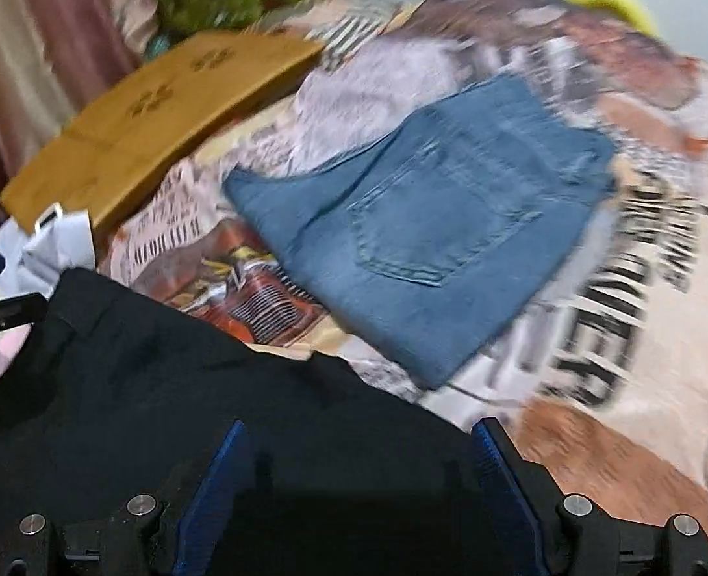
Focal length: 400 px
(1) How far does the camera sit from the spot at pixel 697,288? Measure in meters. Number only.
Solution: 0.194
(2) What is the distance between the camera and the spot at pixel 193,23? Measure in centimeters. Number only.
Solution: 121.8
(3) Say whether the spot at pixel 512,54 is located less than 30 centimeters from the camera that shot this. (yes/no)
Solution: no
